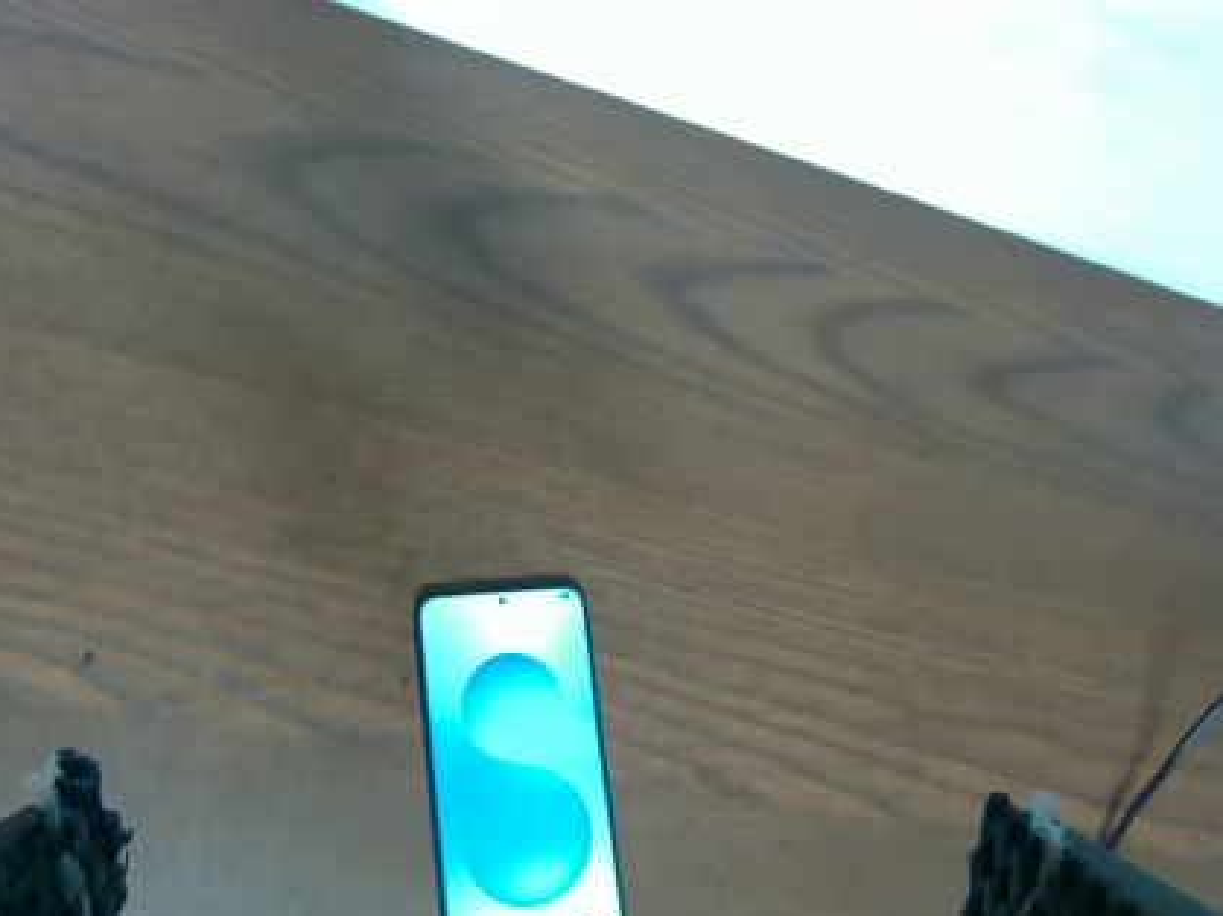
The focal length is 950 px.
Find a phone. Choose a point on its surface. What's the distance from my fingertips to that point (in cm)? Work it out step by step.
Where the fingertips would meet: pixel (544, 861), depth ≈ 9.5 cm
Phone: pixel (529, 876), depth ≈ 38.3 cm
Forward = object depth - fingertip depth = 38.3 - 9.5 = 28.8 cm
Right of the fingertips ≈ -0.9 cm
Down from the fingertips ≈ 10.8 cm
Straight-line distance = √(forward² + right² + down²) = √(28.8² + (-0.9)² + 10.8²) = 30.8 cm
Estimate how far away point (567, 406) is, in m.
0.451
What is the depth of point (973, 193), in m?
0.548
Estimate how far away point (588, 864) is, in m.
0.391
